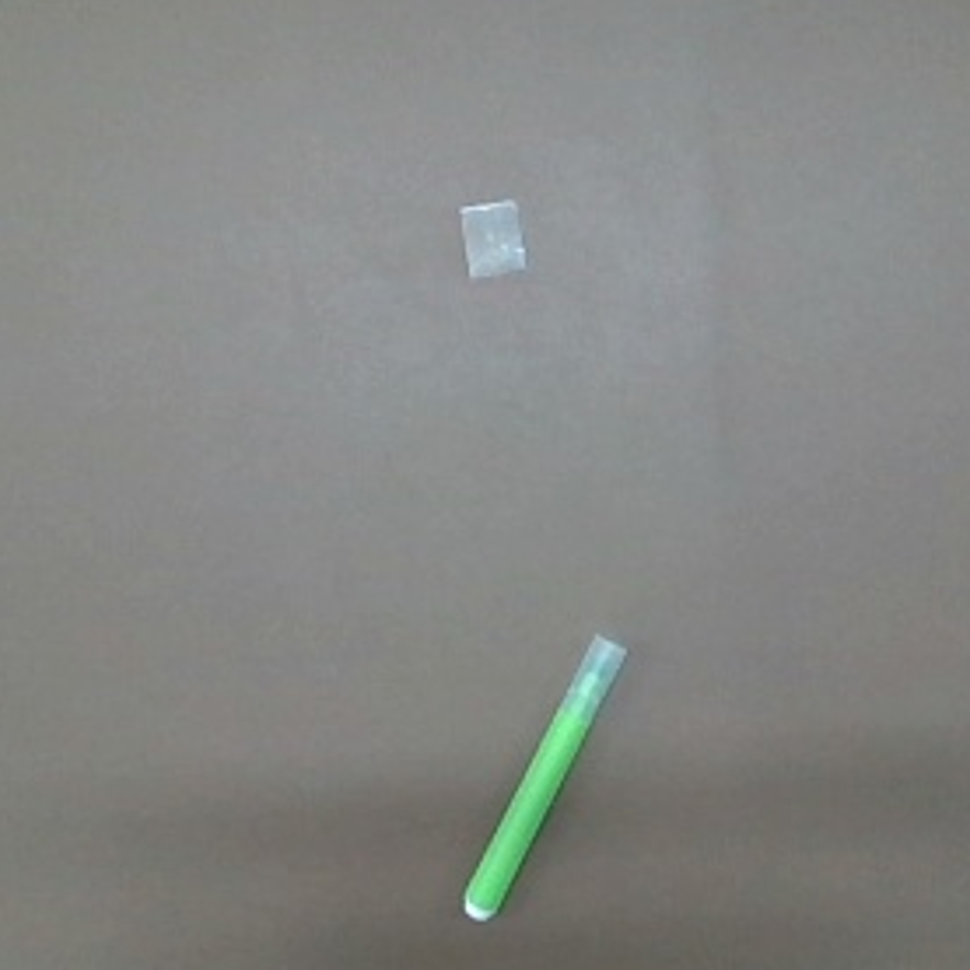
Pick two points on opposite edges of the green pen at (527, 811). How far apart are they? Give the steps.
True span ~ 13.1 cm
Endpoints: (472, 919), (613, 646)
Apparent span = sqrt((613 - 472)**2 + (919 - 646)**2) = 307 px
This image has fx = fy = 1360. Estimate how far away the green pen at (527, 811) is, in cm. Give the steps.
Distance = focal length * true span / apparent span = 1360 * 13.1 / 307 = 58.0 cm
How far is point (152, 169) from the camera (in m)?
0.57
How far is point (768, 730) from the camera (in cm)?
57.8
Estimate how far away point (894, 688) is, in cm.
57.5
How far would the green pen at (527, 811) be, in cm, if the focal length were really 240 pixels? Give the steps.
Distance = focal length * true span / apparent span = 240 * 13.1 / 307 = 10.2 cm
